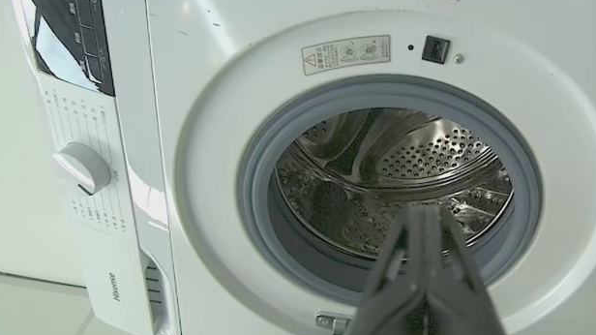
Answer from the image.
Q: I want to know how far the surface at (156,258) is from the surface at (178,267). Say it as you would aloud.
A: Twenty-seven millimetres.
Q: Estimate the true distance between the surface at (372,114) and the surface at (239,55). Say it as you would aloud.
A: Four hundred seventy-five millimetres.
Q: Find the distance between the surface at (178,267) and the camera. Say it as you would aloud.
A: Six hundred twenty-eight millimetres.
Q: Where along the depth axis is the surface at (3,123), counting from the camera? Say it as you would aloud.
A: One thousand two hundred eighty-nine millimetres.
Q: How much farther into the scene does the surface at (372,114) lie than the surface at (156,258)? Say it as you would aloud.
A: Two hundred fifty-eight millimetres.
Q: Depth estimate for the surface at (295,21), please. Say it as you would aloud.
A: Four hundred fourteen millimetres.
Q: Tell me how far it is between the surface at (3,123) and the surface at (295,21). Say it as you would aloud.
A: One thousand ninety-eight millimetres.
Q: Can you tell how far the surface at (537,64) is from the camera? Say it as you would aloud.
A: Three hundred ninety-eight millimetres.
